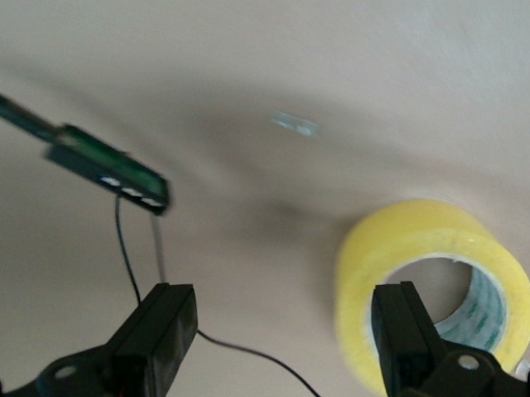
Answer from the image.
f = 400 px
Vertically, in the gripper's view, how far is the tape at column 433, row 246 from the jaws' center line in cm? up by 1.1 cm
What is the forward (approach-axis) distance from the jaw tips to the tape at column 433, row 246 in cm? approximately 4.1 cm
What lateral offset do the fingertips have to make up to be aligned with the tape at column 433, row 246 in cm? right by 7.3 cm
